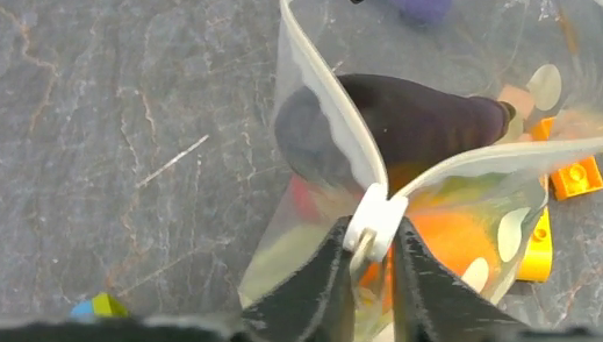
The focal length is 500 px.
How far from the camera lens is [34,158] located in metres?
0.444

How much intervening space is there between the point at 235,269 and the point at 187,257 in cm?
3.6

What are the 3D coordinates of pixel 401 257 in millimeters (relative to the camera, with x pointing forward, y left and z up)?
(108, -22, -19)

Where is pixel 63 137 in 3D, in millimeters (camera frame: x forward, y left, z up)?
(454, 196, 28)

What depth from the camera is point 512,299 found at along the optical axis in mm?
332

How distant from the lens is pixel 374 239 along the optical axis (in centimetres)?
12.4

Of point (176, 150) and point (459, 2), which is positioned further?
point (176, 150)

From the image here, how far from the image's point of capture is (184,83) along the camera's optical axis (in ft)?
1.566

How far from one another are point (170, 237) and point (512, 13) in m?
0.286

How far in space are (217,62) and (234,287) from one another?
225mm

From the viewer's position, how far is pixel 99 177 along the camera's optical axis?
427 mm

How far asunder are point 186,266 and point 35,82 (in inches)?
9.73

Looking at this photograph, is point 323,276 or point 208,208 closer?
point 323,276

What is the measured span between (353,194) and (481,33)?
0.392ft

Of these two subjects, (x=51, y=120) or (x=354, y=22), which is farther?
(x=51, y=120)

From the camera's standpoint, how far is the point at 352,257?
0.389 feet

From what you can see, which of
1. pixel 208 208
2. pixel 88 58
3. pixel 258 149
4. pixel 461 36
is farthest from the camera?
pixel 88 58

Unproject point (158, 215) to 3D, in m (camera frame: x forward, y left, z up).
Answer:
(0.402, 0.106, -0.034)

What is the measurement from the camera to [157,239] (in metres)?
0.391

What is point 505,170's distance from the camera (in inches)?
5.76

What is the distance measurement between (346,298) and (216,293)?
276 millimetres

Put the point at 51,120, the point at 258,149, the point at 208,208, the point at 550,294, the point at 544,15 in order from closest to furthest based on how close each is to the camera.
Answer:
1. the point at 544,15
2. the point at 550,294
3. the point at 208,208
4. the point at 258,149
5. the point at 51,120

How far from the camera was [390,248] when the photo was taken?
12.4 centimetres
